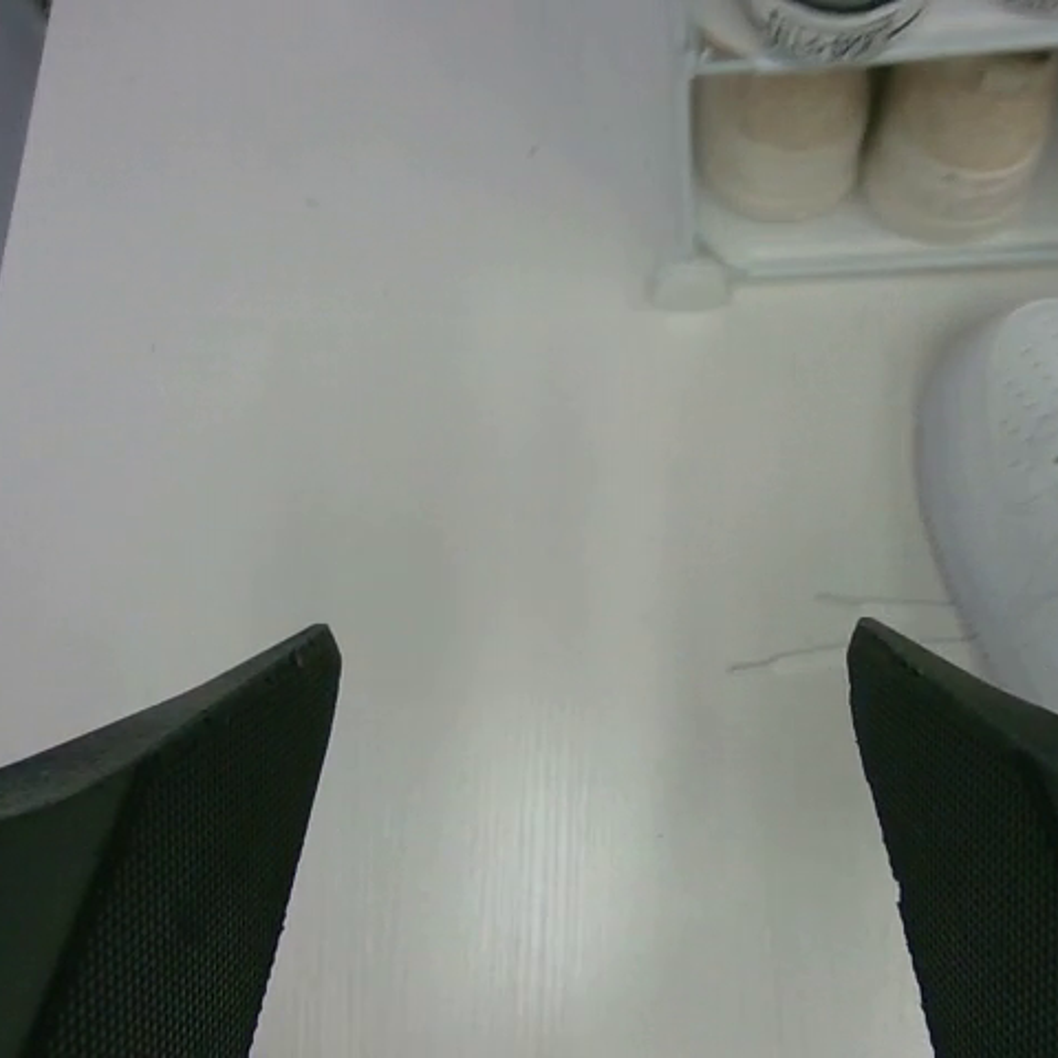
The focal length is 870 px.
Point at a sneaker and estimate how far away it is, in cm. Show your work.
Pixel: (964, 126)
Edge pixels: (871, 147), (1043, 147)
Apparent span = 1043 - 871 = 172 px
True span ≈ 7.5 cm
Distance from the camera = focal length × true span / apparent span = 870 × 7.5 / 172 = 37.9 cm
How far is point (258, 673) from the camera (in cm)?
11.8
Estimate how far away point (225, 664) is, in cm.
43.3
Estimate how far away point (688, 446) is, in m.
0.431
